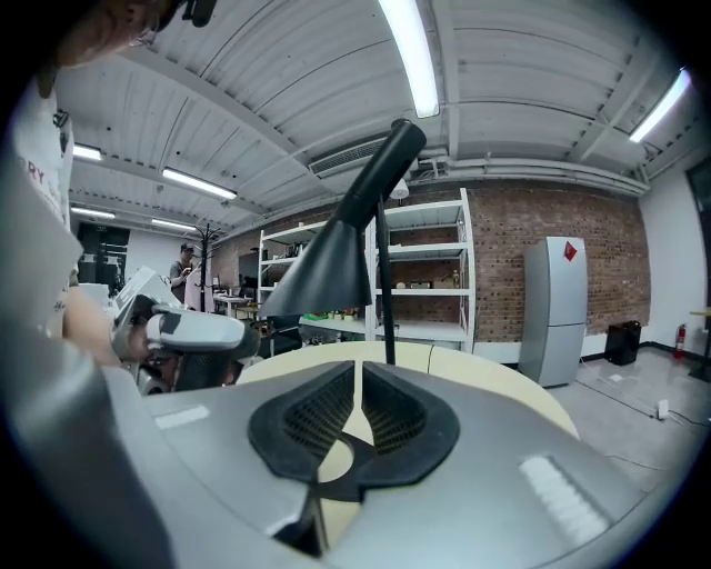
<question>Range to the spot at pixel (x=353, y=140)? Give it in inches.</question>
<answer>66.5in</answer>
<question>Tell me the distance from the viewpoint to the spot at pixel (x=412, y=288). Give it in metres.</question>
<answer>1.611m</answer>
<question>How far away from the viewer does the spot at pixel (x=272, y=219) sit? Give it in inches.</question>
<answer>127.5in</answer>
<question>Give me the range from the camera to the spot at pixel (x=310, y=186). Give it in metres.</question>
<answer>2.659m</answer>
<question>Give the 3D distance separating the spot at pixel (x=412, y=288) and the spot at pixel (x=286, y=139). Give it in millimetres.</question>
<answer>2275mm</answer>
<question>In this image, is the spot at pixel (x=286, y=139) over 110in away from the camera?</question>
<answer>No</answer>
